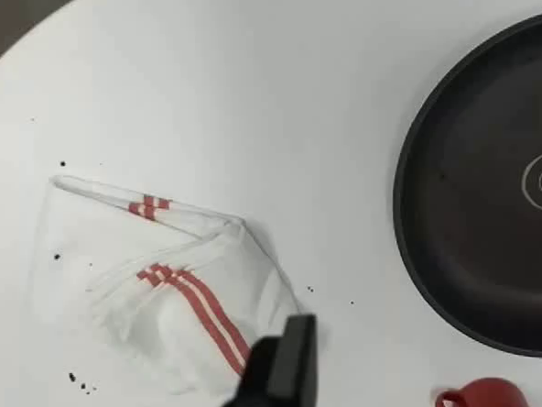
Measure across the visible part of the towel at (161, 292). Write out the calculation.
Physical span: about 17.0 cm
Edge pixels: (141, 370), (184, 205)
Span in the image = sqrt((184 - 141)^2 + (370 - 205)^2) = 171 px
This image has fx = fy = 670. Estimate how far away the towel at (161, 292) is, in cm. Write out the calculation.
Distance = focal length * physical span / span in the image = 670 * 17.0 / 171 = 66.6 cm
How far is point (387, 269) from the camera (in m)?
0.657
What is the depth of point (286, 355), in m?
0.136
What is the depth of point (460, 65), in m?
0.536
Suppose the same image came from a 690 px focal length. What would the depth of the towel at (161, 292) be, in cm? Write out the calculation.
Distance = focal length * physical span / span in the image = 690 * 17.0 / 171 = 68.6 cm
